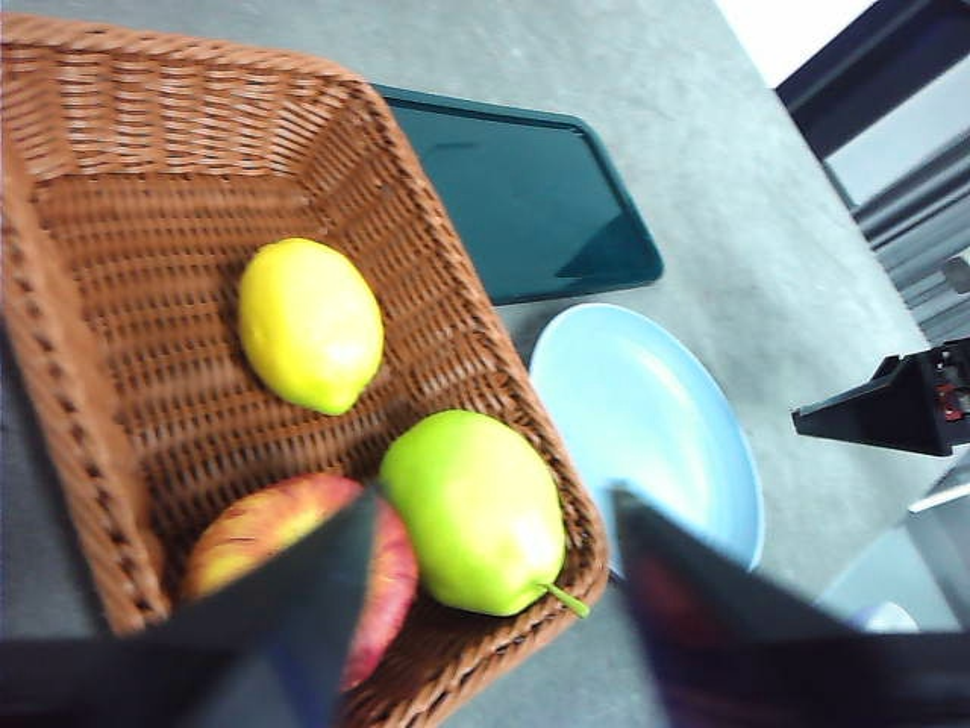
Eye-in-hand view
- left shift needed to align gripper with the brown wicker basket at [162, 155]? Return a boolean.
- True
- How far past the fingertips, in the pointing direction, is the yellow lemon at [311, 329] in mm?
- 146 mm or so.
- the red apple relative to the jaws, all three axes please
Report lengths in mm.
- 72 mm left, 49 mm down and 67 mm forward, relative to the hand.
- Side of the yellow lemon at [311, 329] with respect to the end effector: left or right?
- Pretty sure it's left.
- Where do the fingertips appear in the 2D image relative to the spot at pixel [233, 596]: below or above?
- In the 2D image, the fingertips are above the spot at pixel [233, 596].
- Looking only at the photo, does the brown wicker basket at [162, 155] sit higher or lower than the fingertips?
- In the photo, the brown wicker basket at [162, 155] appears higher than the fingertips.
